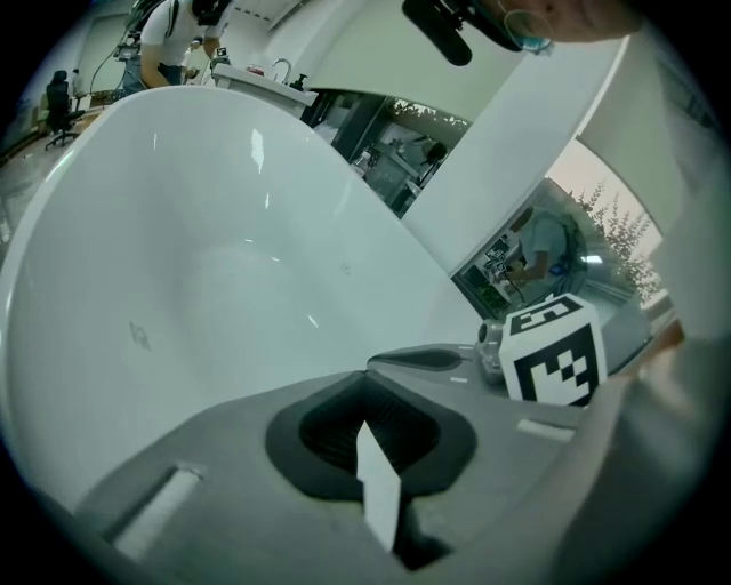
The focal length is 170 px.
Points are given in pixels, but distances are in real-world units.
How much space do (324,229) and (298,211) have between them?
6.17 inches

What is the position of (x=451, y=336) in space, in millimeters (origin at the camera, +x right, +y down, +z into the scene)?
(209, 113, 387)

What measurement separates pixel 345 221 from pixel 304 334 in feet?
1.302

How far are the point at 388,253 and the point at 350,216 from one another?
181 millimetres

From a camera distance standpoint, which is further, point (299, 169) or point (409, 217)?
point (299, 169)

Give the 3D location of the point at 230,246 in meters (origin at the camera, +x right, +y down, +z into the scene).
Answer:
(-0.558, -0.181, 0.592)

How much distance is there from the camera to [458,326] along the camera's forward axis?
0.376 m

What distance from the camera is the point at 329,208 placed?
1.803 ft

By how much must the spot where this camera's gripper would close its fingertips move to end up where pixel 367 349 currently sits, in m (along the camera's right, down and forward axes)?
(-0.003, 0.133, 0.414)

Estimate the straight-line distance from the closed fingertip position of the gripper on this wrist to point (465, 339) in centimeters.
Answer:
35.2

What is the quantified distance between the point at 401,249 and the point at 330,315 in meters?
0.326

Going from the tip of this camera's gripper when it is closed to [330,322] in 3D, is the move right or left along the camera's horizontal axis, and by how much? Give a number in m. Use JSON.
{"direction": "left", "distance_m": 0.129}

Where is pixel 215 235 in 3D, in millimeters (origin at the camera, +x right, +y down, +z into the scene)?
(-601, -217, 543)

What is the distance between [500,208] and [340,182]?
1.568ft

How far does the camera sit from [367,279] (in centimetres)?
50.4

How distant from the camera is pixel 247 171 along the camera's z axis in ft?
1.724

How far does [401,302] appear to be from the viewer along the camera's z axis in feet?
1.489

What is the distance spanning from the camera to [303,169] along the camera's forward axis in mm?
564

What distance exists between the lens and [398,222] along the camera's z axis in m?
0.435

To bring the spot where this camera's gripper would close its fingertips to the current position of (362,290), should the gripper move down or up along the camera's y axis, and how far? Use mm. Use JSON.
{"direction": "up", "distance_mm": 51}

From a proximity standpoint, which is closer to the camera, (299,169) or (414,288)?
(414,288)

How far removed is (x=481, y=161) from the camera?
30.8 cm

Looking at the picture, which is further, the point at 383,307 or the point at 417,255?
the point at 383,307

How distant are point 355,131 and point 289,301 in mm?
1030

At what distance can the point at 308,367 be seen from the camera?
495 mm
